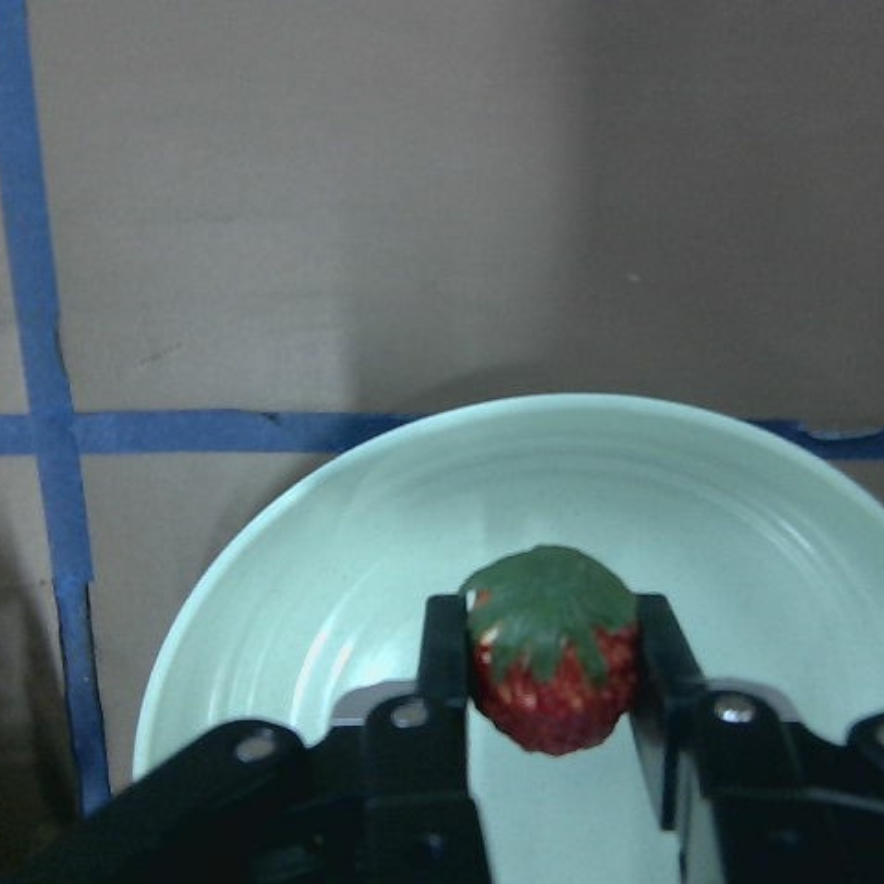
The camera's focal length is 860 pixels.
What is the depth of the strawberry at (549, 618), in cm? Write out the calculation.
Physical size: about 3.3 cm
Opposite edges: (542, 545), (564, 752)
Apparent size = sqrt((564 - 542)^2 + (752 - 545)^2) = 208 px
Distance from the camera = focal length * physical size / apparent size = 860 * 3.3 / 208 = 13.6 cm
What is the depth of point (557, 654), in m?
0.129
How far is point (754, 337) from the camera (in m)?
0.196
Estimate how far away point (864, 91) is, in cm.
18.3
